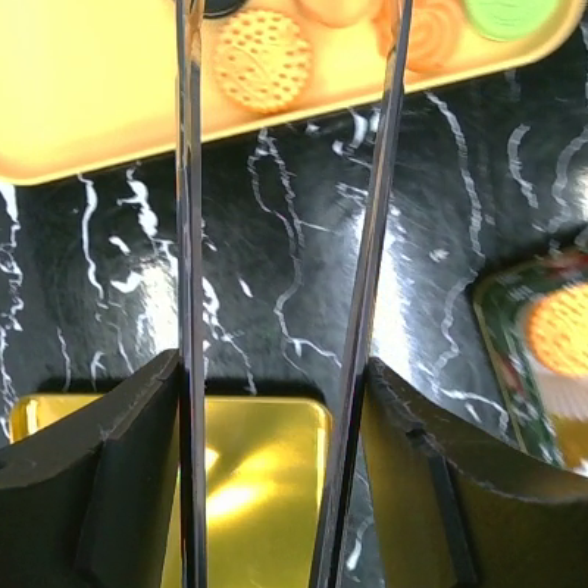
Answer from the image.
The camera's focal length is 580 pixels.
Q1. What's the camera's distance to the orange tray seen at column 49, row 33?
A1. About 27.8 cm

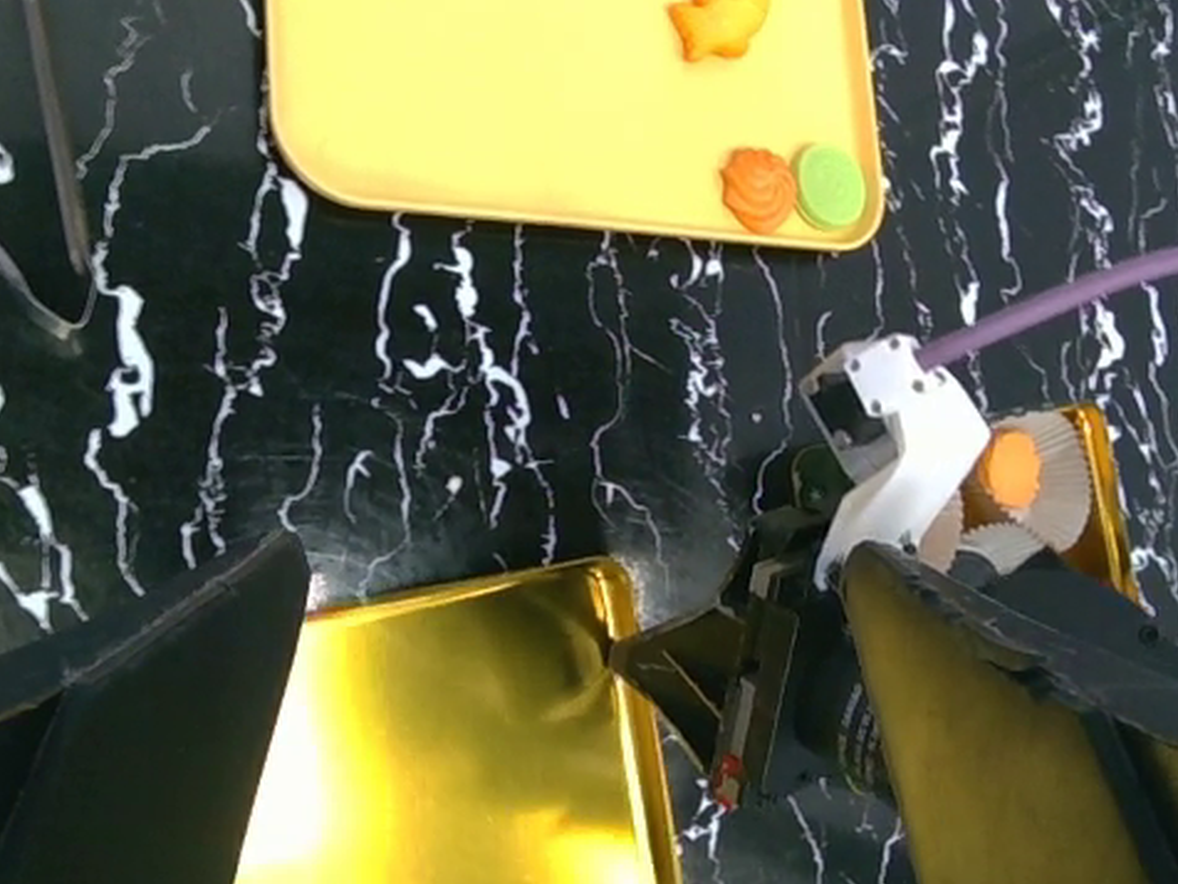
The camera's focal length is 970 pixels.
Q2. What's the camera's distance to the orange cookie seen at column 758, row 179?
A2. About 45.8 cm

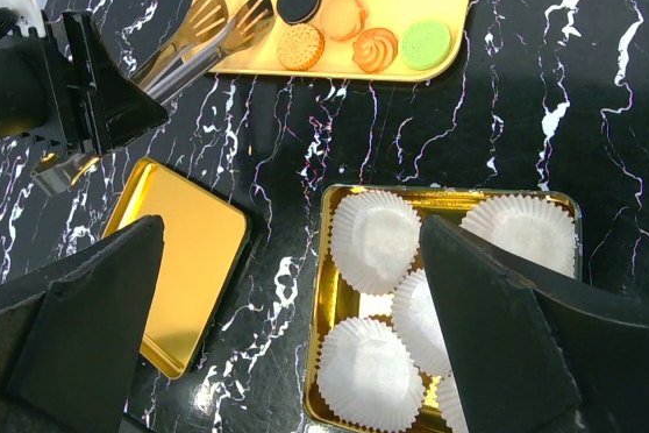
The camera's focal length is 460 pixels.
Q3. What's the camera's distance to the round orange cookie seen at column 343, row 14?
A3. About 41.8 cm

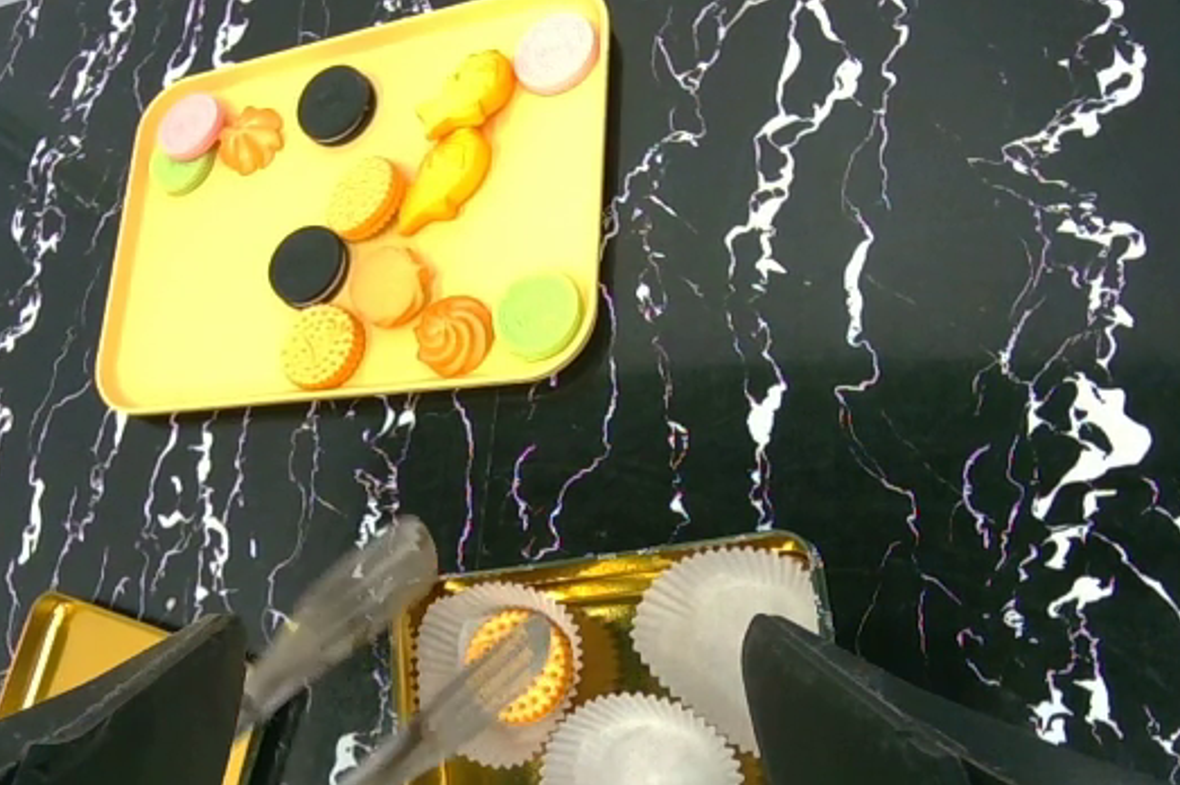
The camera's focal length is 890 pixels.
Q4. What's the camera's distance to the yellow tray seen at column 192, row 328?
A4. About 51.4 cm

